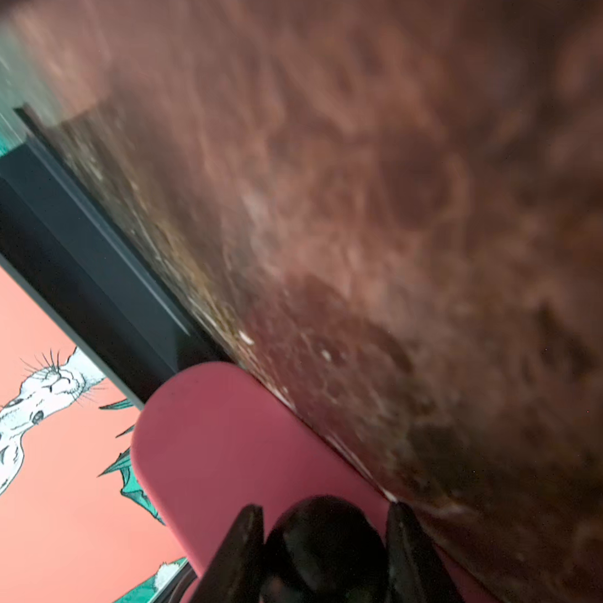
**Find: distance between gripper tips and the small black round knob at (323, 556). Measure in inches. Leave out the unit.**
0.6

